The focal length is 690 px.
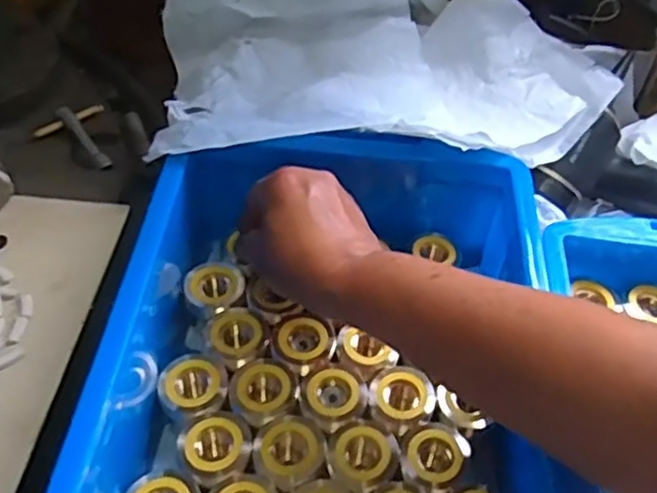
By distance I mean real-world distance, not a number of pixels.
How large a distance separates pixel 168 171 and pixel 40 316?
112 millimetres

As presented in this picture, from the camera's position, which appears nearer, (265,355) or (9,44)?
(265,355)

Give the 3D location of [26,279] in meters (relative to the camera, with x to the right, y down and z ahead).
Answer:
(-0.178, 0.019, 0.432)

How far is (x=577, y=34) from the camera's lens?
1.983 feet

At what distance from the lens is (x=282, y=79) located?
0.55 metres

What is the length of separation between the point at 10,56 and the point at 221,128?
18.8 centimetres

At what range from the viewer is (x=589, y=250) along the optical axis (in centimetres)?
45.6

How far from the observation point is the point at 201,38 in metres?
0.58

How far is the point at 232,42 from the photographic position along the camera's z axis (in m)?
0.58

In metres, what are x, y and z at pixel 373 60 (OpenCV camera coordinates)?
(0.036, -0.147, 0.541)

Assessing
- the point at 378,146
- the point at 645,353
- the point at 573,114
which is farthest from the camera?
the point at 573,114

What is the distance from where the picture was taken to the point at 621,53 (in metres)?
0.57

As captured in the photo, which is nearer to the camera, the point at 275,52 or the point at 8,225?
the point at 8,225

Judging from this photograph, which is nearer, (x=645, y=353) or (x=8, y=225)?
(x=645, y=353)

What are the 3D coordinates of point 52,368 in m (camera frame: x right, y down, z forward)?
(-0.147, 0.065, 0.389)

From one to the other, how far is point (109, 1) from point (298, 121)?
0.940 feet

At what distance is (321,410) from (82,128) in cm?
27.8

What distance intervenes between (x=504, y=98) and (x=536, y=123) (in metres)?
0.04

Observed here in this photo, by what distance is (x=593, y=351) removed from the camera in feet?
0.88

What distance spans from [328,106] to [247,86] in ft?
0.29

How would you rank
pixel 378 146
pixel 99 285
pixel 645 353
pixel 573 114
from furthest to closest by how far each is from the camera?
pixel 573 114 → pixel 378 146 → pixel 99 285 → pixel 645 353

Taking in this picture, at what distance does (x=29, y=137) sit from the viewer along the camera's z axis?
1.704 feet

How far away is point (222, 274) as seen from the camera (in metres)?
0.48
